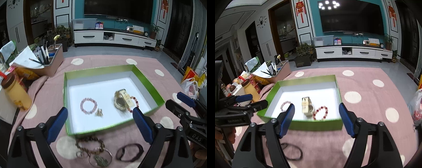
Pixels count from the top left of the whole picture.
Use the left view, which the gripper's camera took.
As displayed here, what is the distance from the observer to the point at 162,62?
1.632 m

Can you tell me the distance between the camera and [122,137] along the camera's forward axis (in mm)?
206

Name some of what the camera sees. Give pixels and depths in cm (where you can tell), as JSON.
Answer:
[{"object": "small gold charm", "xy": [99, 112], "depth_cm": 25.1}, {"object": "brown bead string", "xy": [89, 142]}, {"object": "small ring", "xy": [80, 154]}, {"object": "pink spotted cloth", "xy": [113, 62], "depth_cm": 48.0}, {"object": "dark band", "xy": [130, 152]}, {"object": "pale watch", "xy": [122, 100]}]

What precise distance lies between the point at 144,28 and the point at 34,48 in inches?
94.92

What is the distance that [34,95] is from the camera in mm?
254

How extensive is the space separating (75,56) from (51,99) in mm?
313

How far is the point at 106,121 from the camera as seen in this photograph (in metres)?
0.238

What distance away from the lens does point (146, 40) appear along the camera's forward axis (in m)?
1.742

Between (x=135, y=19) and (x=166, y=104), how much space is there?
7.337 feet

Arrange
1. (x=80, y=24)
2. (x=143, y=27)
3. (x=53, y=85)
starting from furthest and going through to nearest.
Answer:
1. (x=143, y=27)
2. (x=80, y=24)
3. (x=53, y=85)

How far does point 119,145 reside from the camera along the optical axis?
0.617 ft

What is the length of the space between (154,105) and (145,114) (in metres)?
0.092

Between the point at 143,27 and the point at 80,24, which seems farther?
the point at 143,27

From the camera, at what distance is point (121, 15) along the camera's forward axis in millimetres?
1474

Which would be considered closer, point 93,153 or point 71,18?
point 93,153

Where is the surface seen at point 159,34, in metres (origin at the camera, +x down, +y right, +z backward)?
(-1.456, 1.690, -1.885)

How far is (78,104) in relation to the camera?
269mm

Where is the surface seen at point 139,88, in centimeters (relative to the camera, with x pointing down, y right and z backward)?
(1.7, 14.7, -32.9)
